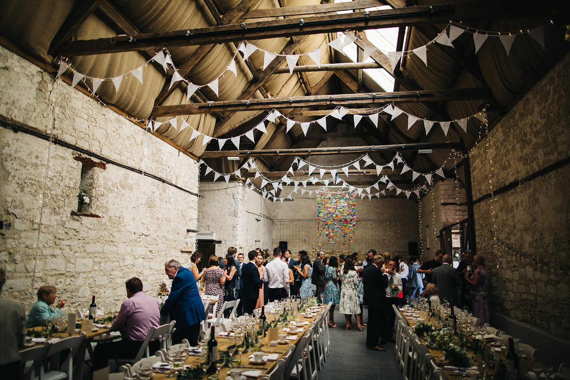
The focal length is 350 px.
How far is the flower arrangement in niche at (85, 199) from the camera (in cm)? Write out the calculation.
Endpoints: (85, 190), (83, 212)
Actual size ~ 33.6 cm
Size in the image = sqrt((85 - 83)**2 + (212 - 190)**2) = 22 px
Depth = focal length * actual size / size in the image = 350 * 33.6 / 22 = 534.5 cm
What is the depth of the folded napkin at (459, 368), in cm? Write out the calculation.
Endpoints: (442, 368), (477, 368)
Actual size ~ 25.3 cm
Size in the image = 477 - 442 = 35 px
Depth = focal length * actual size / size in the image = 350 * 25.3 / 35 = 253.0 cm
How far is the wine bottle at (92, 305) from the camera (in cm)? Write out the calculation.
Endpoints: (93, 295), (92, 319)
Actual size ~ 28.8 cm
Size in the image = sqrt((93 - 92)**2 + (319 - 295)**2) = 24 px
Depth = focal length * actual size / size in the image = 350 * 28.8 / 24 = 420.0 cm
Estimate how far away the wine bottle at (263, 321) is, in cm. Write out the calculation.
Endpoints: (263, 305), (263, 337)
Actual size ~ 31.3 cm
Size in the image = 337 - 305 = 32 px
Depth = focal length * actual size / size in the image = 350 * 31.3 / 32 = 342.3 cm
